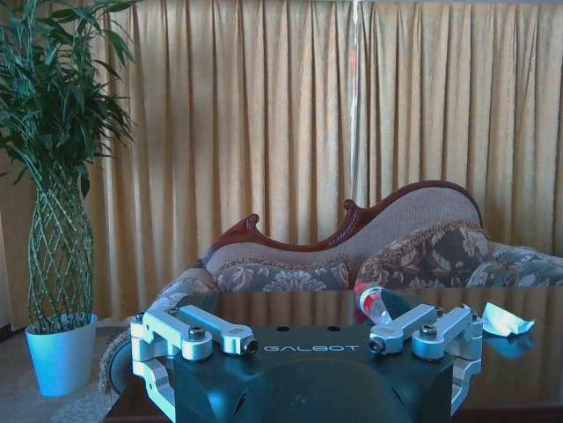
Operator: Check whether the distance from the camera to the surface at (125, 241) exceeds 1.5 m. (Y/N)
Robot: Y
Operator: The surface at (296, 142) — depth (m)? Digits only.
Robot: 2.52
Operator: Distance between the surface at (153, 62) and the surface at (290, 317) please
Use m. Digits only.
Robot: 2.35
